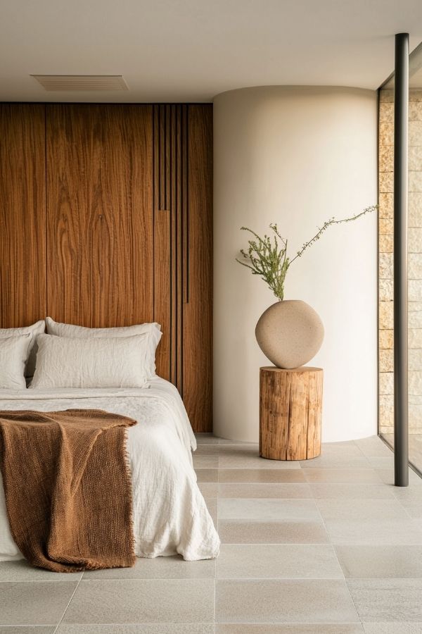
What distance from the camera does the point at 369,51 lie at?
4332 mm

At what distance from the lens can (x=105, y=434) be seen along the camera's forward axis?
10.6ft

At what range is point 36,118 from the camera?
5484mm

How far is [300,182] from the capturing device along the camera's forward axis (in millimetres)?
5176

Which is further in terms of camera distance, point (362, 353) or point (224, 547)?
point (362, 353)

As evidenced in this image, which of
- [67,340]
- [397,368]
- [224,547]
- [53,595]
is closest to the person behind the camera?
[53,595]

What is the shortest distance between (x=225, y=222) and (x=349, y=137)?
112 centimetres

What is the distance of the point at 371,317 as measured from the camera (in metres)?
5.36

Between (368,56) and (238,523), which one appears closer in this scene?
(238,523)

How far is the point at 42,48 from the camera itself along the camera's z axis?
13.9 feet

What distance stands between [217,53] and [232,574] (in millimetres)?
3042

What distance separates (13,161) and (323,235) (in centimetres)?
248

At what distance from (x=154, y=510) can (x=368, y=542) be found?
1011 mm

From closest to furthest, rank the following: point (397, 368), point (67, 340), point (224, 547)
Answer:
point (224, 547) → point (397, 368) → point (67, 340)

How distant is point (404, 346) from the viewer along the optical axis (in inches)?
158

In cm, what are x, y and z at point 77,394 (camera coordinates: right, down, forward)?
(-83, 48, 431)

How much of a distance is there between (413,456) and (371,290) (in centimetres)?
142

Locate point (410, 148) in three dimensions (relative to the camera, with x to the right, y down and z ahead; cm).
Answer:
(123, -104, 431)

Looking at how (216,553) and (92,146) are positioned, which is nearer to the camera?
(216,553)

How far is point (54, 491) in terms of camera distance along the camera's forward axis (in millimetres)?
3000

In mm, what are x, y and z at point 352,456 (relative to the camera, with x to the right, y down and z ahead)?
(985, 965, 4859)

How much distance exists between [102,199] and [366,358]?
94.4 inches

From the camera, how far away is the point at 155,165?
218 inches
